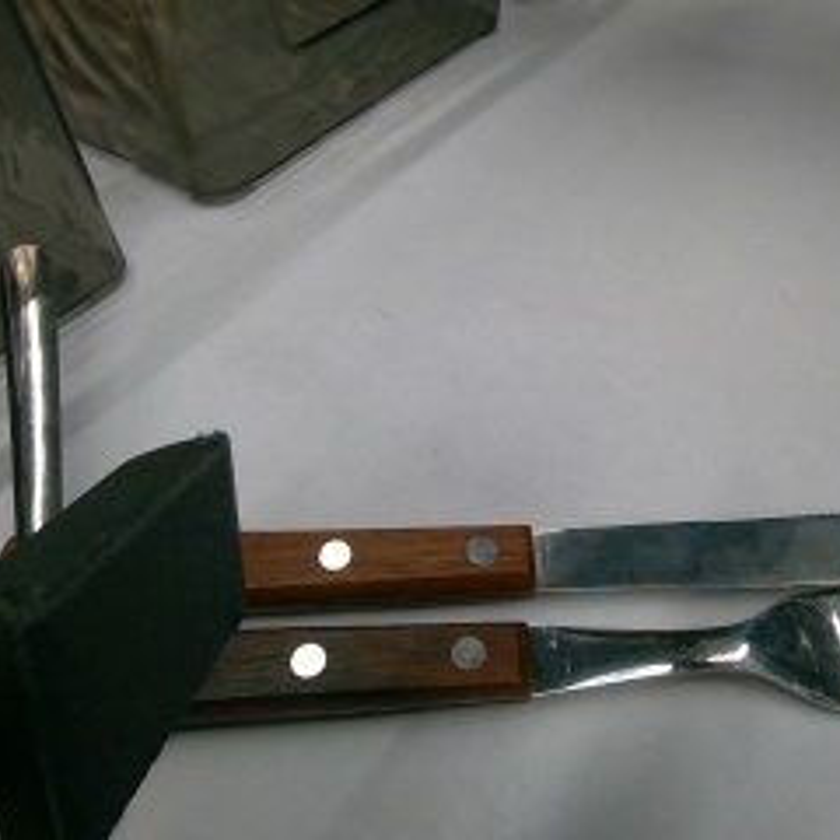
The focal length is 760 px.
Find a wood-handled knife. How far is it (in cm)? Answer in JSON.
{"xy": [554, 561], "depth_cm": 14.6}
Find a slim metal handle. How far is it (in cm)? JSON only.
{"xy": [29, 376], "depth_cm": 14.8}
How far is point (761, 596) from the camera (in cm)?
14.8
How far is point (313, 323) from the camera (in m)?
0.192
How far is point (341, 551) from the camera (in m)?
0.141
